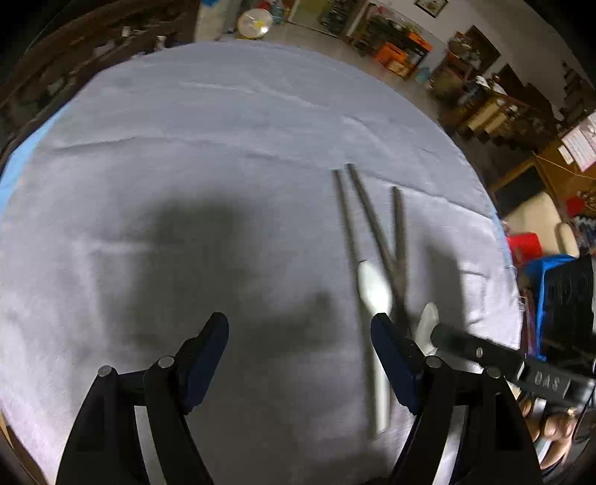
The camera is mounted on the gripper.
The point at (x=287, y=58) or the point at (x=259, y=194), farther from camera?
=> The point at (x=287, y=58)
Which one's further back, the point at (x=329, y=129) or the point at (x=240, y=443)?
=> The point at (x=329, y=129)
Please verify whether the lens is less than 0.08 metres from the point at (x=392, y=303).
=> No
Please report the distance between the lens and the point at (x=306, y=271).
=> Around 0.165 metres
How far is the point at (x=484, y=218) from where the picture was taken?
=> Around 0.329 metres
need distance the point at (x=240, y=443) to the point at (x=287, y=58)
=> Around 0.506 metres
